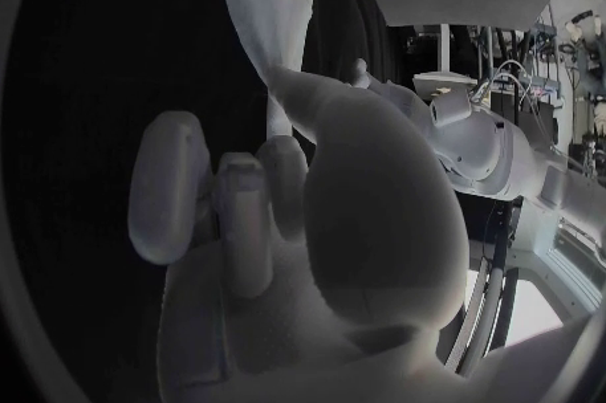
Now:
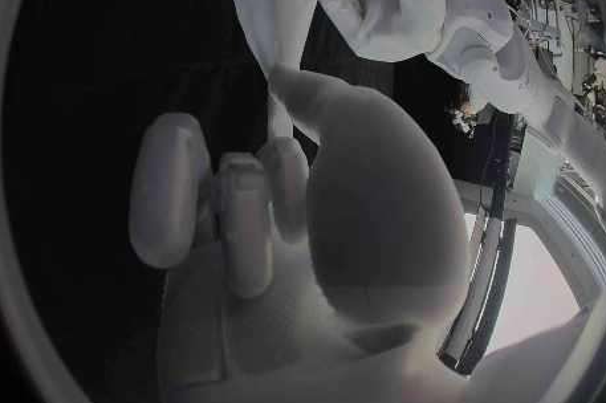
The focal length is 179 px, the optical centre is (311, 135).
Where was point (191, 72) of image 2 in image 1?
[213, 94]
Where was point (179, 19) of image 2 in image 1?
[209, 40]
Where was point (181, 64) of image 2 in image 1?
[204, 84]
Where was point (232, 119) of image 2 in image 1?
[245, 150]
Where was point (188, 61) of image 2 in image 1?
[212, 83]
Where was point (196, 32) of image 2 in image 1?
[223, 57]
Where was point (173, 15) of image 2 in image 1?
[203, 35]
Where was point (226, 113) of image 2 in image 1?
[240, 142]
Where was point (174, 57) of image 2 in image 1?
[198, 76]
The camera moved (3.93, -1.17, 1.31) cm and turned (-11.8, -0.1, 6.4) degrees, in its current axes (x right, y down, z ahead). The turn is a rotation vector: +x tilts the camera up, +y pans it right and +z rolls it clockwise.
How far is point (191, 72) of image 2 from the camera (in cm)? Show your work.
Same point in image 1: (213, 94)
Lens distortion: too large to triangulate
Depth ≈ 40.6 cm
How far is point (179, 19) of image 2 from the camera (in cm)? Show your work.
Same point in image 1: (209, 40)
Lens distortion: too large to triangulate
Depth ≈ 35.0 cm
